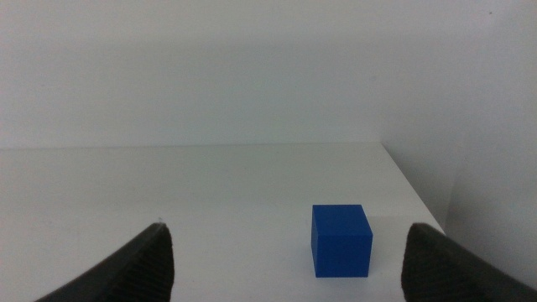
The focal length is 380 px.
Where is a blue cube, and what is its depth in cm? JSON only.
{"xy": [341, 234], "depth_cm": 33.9}
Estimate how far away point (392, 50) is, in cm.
59.4
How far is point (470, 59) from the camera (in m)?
0.60
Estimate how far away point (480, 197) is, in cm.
61.6
